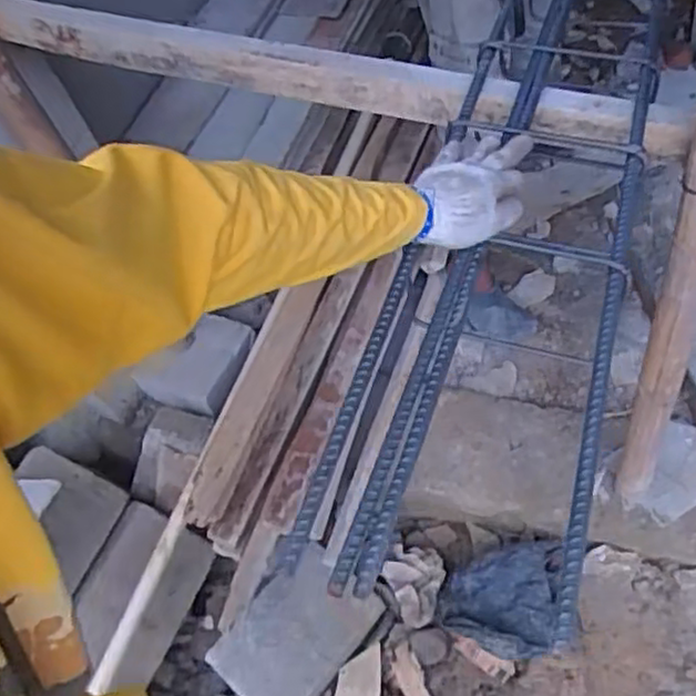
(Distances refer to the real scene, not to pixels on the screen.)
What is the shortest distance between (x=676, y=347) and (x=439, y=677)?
2.898 feet

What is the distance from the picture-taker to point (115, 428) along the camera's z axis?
1.890 m

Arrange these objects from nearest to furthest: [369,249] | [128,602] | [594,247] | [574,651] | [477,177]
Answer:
[369,249] → [477,177] → [574,651] → [128,602] → [594,247]

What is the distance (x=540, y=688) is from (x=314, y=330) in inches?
36.86

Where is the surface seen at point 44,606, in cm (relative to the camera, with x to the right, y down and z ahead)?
(-15.4, 13.2, 41.1)

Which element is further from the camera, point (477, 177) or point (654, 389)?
point (654, 389)

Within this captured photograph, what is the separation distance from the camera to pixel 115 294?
0.396 meters

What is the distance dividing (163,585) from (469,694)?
0.670m

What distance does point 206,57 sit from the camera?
106.6cm

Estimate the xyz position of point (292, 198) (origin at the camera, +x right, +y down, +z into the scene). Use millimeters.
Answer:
(-39, -110, 546)

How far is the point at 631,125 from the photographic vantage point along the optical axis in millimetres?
833

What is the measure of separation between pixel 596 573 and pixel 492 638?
0.257m

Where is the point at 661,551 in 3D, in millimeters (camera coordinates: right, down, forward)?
(651, 418, 1514)

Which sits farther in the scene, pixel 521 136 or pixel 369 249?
pixel 521 136

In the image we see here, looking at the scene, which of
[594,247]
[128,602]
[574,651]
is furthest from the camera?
[594,247]

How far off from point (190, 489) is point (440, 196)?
3.608 feet

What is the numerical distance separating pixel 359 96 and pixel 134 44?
370 mm

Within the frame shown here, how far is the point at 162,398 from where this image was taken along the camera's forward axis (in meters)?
1.896

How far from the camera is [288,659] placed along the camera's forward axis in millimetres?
1653

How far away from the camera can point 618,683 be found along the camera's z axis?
1.408 m

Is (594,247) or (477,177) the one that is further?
(594,247)

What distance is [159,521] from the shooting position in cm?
169.2

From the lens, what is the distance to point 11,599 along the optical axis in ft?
1.286
